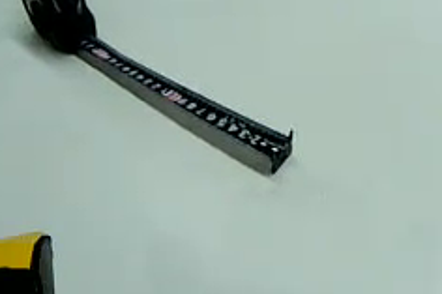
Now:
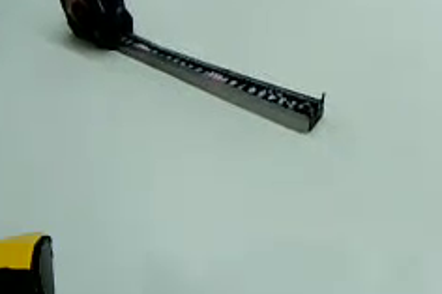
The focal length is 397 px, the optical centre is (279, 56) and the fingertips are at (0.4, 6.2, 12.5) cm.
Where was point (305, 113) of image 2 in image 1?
[268, 152]
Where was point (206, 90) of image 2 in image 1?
[163, 113]
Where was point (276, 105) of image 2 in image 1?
[236, 139]
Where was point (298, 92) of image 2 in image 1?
[263, 125]
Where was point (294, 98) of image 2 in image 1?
[258, 131]
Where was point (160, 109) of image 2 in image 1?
[113, 130]
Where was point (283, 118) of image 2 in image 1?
[245, 156]
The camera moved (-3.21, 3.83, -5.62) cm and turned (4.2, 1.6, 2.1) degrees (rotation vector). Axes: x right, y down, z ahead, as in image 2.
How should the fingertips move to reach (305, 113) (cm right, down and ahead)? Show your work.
In image 1: (268, 152)
Lens distortion: small
Corrected for the turn = (268, 152) rotated by (-4.2, -1.6, -2.1) degrees = (261, 184)
Disparity in y = 184 − 113 = 71 px
Pixels from centre = 184 − 56 = 128 px
Depth = (focal length × move down − pixels from centre × move ahead) / disparity = (397 × 3.83 − 128 × (-5.62)) / 71 = (1520.51 − (-719.36)) / 71 = 2239.87 / 71 = 31.5 cm
Right of the camera = (x − centre x) × depth / focal length = (305 − 279) × 31.5 / 397 = 2.1 cm
Down from the camera = (y − centre y) × depth / focal length = (113 − 56) × 31.5 / 397 = 4.5 cm
From the fingertips = (right, down, depth) − fingertips = (2.1, 4.5, 31.5) − (0.4, 6.2, 12.5) = (1.7, -1.7, 19.0) cm
Would closing now pinch that exact spot? no
